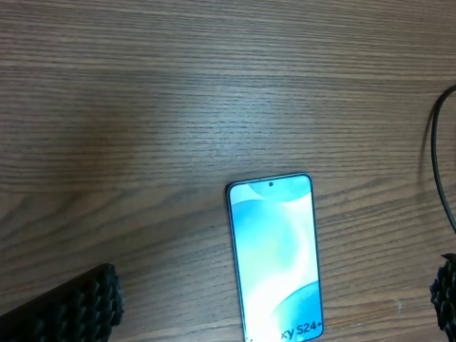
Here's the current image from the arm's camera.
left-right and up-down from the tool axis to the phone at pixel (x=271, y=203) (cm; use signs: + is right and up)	[0.3, -6.8]
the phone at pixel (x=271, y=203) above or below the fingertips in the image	above
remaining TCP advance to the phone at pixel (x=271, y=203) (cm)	15.4
